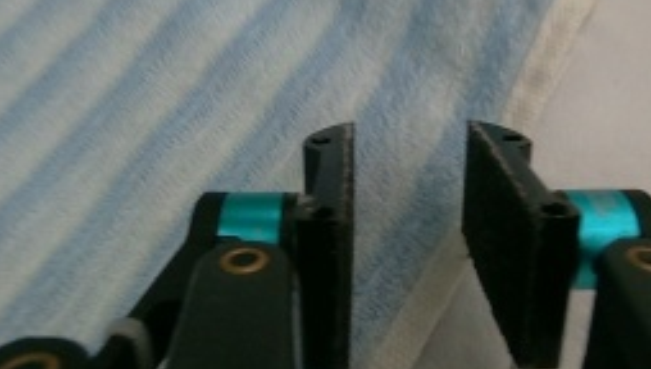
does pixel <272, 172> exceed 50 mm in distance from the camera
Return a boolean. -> true
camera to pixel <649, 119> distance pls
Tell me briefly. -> The depth is 122 mm.
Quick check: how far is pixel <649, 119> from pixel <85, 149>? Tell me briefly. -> Close to 132 mm.
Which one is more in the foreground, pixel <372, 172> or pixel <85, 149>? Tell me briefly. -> The nearer one is pixel <372, 172>.
